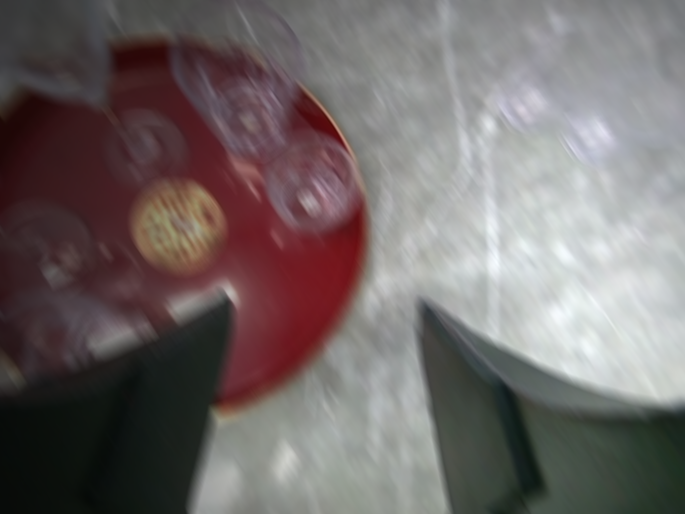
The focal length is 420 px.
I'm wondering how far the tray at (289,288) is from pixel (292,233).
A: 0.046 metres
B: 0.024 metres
A
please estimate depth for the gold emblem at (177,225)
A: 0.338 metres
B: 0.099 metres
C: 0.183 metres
A
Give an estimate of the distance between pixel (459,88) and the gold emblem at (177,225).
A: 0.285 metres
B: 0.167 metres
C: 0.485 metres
A
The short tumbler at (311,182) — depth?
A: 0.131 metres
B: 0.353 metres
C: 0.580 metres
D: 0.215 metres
B
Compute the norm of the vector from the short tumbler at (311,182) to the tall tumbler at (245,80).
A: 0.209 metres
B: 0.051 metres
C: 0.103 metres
C
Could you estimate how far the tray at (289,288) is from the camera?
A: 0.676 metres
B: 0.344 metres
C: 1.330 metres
B
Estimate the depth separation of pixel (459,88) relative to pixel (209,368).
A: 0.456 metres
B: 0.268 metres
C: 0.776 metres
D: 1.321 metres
B
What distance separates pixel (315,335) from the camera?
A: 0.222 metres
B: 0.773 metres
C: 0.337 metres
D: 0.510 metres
C
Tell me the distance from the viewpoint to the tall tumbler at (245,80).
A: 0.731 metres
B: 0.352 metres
B
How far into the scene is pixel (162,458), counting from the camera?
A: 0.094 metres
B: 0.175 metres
A
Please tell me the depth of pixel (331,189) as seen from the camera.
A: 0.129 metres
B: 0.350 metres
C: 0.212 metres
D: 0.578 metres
B
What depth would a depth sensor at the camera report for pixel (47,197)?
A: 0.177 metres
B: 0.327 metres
B
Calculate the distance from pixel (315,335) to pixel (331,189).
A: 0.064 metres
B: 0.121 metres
B
